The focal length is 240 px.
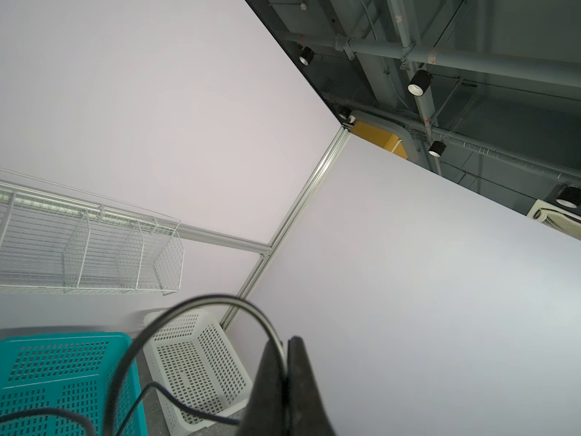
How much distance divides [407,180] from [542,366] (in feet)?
1.72

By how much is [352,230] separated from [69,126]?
2.649 ft

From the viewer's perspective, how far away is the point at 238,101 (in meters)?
0.64

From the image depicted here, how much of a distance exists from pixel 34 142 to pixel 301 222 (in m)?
0.80

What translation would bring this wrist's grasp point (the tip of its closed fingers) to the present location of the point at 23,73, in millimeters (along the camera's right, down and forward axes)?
(-437, -273, 286)

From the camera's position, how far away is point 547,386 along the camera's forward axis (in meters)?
0.57

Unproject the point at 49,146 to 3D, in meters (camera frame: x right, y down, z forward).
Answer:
(-0.462, -0.128, 0.446)

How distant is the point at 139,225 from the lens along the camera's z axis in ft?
2.03

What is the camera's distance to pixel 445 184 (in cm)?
75.6

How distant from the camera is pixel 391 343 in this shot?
74.9 cm

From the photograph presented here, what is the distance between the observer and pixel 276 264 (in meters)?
1.04

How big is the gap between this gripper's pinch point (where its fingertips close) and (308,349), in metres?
0.88

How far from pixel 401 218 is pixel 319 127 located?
406 mm

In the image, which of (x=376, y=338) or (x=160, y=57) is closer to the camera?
(x=160, y=57)

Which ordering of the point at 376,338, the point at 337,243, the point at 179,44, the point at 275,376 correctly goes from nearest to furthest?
the point at 275,376 → the point at 179,44 → the point at 376,338 → the point at 337,243

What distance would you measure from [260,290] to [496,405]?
767mm

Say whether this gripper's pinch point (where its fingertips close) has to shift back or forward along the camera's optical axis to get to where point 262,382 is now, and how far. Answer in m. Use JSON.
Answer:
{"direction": "back", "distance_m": 0.024}

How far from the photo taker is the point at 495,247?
2.178ft

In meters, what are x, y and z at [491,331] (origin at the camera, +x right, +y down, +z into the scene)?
(0.501, 0.265, 0.639)

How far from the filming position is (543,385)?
22.69 inches

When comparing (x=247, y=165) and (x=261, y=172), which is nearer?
(x=247, y=165)

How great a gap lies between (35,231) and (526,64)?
2425 mm

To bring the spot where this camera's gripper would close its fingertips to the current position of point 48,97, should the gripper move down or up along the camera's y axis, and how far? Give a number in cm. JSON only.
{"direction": "up", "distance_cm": 25.0}

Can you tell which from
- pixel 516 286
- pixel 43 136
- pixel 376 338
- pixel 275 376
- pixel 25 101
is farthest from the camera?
pixel 376 338

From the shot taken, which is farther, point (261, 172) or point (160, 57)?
point (261, 172)

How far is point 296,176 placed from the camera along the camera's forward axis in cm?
93.8

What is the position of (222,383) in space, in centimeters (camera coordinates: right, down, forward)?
(-22.6, 51.0, 80.4)
